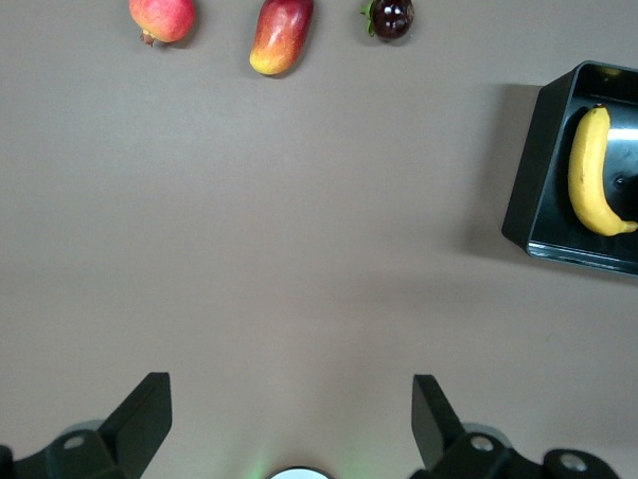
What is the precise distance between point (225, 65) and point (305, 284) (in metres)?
0.344

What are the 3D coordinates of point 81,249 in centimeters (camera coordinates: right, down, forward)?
(-37.5, 1.6, 64.2)

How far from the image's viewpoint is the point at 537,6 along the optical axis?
0.563m

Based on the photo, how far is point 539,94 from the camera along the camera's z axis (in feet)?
1.904

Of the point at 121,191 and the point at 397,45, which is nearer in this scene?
the point at 397,45

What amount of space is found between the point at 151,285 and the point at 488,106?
0.578 meters

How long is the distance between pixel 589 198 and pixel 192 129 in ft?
1.882

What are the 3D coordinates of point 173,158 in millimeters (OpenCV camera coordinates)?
(-218, -121, 612)

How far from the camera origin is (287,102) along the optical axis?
1.946 ft

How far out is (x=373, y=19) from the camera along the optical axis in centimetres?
53.3

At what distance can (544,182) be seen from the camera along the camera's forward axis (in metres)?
0.512

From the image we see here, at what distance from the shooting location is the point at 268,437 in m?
0.694

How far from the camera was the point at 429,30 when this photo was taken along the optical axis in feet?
1.875

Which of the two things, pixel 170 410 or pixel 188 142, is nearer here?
pixel 170 410

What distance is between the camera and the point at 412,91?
0.587 metres

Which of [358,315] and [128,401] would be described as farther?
[358,315]

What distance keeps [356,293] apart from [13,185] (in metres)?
0.556

